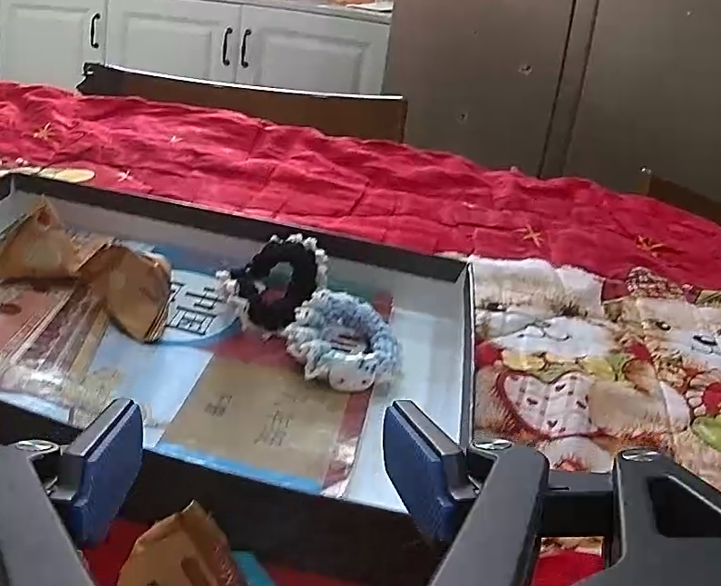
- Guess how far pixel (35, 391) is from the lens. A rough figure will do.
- About 0.3 meters from the camera.
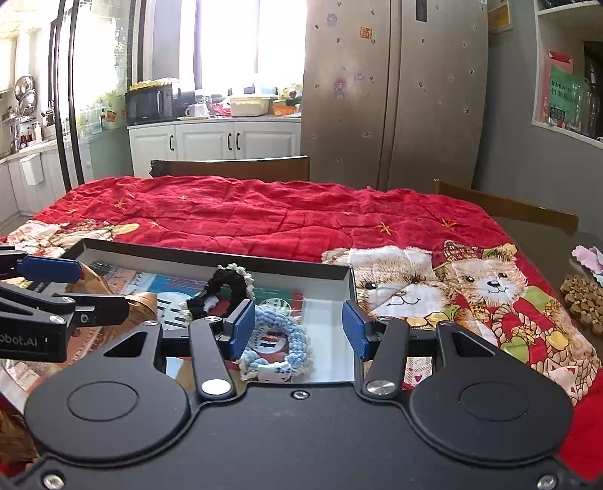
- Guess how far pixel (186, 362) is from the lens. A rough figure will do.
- About 0.2 meters from the camera.
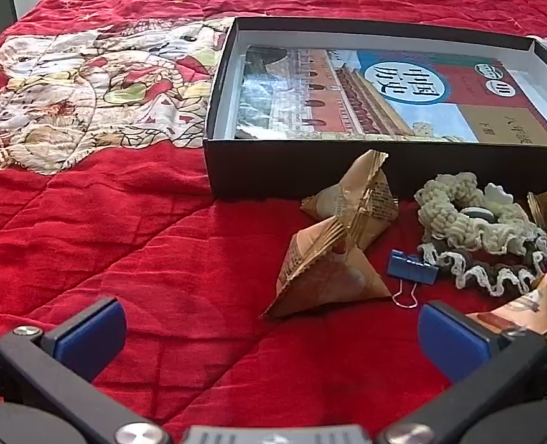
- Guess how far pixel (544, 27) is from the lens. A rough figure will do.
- About 0.5 meters from the camera.
